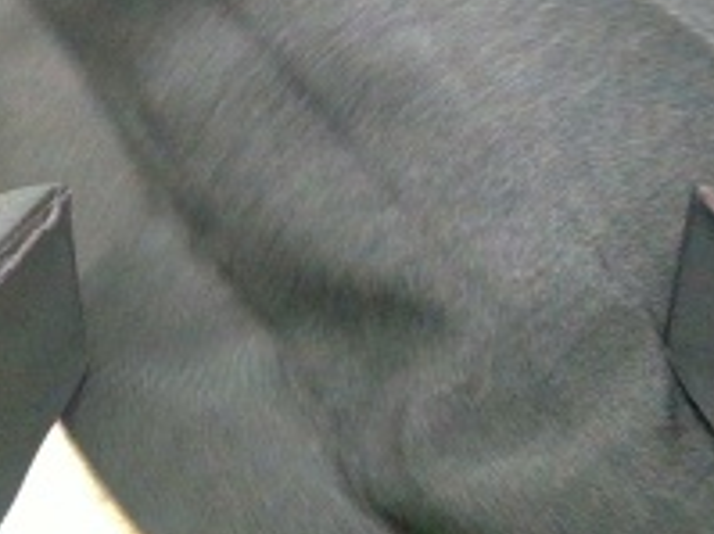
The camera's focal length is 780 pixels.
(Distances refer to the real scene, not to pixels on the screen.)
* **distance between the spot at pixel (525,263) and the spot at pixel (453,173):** 2.4 centimeters
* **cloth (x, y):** (500,48)
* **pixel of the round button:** Not in the image
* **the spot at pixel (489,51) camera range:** 16.2 centimeters
